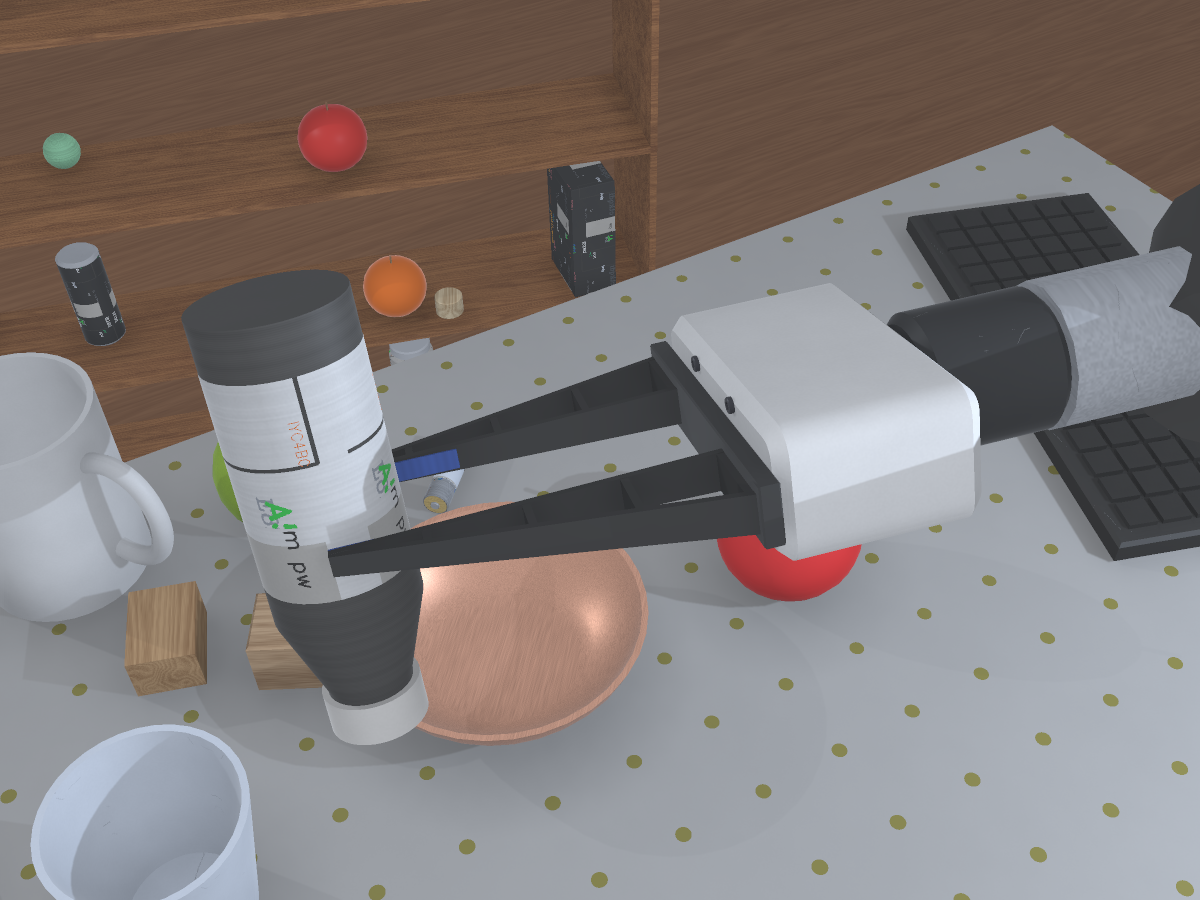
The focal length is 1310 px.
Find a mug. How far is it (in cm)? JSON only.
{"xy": [67, 496], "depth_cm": 61.6}
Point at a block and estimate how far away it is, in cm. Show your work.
Position in the image: (166, 638)
Opposite edges: (165, 586), (165, 691)
Apparent span = 691 - 586 = 105 px
True span ≈ 5.1 cm
Distance from the camera = focal length × true span / apparent span = 1310 × 5.1 / 105 = 63.6 cm
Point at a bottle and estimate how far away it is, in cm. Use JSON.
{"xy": [314, 486], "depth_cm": 34.3}
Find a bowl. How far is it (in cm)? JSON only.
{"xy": [525, 641], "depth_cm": 64.3}
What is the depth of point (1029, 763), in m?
0.594
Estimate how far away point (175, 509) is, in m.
0.716
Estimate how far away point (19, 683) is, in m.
0.636
